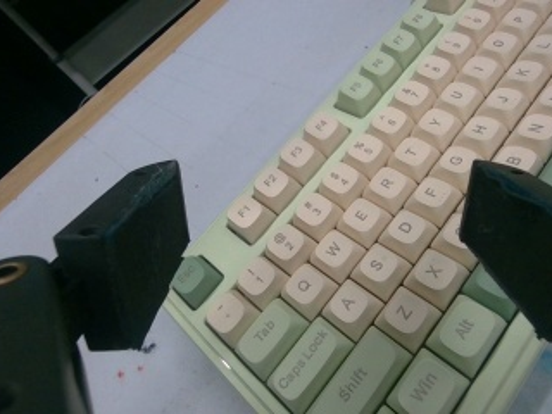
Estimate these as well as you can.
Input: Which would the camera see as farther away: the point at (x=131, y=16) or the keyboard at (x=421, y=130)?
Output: The point at (x=131, y=16).
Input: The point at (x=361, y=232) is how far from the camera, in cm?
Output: It's about 15.2 cm away.
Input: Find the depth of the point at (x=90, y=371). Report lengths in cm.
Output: That's 20.9 cm.
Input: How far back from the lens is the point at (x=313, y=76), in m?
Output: The depth is 0.271 m.
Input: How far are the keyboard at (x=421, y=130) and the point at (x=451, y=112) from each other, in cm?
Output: I'd say 1.8 cm.
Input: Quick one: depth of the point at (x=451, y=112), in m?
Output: That's 0.168 m.
